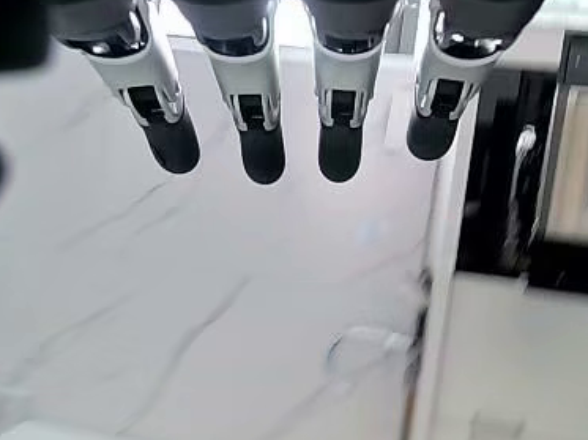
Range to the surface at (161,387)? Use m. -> Maybe 1.561 m.
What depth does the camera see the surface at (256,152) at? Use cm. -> Looks like 16.5 cm.
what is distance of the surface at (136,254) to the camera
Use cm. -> Depth: 151.1 cm.
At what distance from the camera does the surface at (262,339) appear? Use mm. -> Looks like 1533 mm.
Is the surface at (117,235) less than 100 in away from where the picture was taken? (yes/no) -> Yes
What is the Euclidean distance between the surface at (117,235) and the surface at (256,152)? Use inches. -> The distance is about 56.5 in.
